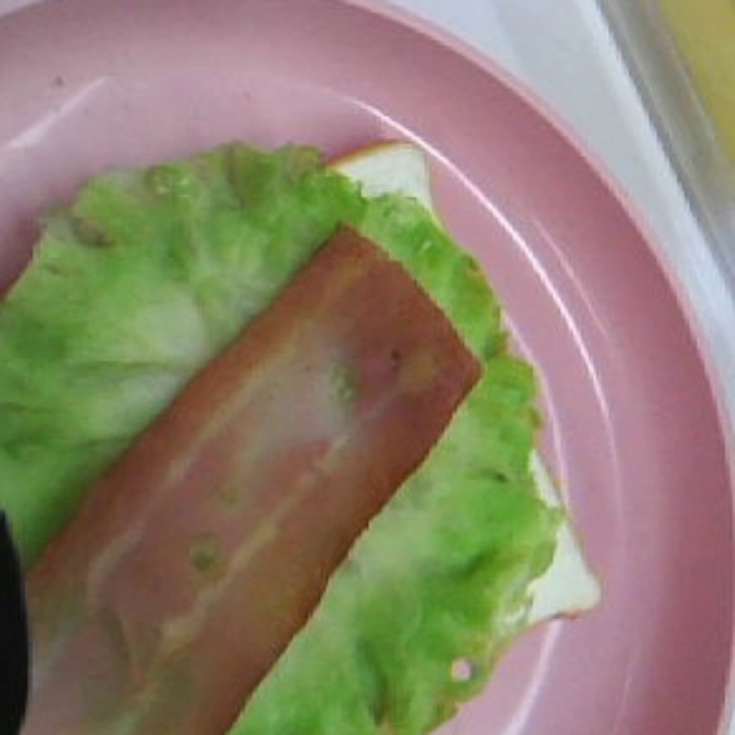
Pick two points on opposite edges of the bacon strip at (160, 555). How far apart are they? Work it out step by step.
Actual size ≈ 4.4 cm
Opposite edges: (85, 502), (287, 644)
Size in the image = √((287 − 85)² + (644 − 502)²) = 247 px
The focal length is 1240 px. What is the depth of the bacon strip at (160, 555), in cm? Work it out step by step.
Distance = focal length × actual size / size in the image = 1240 × 4.4 / 247 = 22.1 cm
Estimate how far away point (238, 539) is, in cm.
21.3
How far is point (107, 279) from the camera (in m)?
0.217
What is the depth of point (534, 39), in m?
0.324
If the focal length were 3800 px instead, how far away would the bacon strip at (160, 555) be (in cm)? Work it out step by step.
Distance = focal length × actual size / size in the image = 3800 × 4.4 / 247 = 67.7 cm
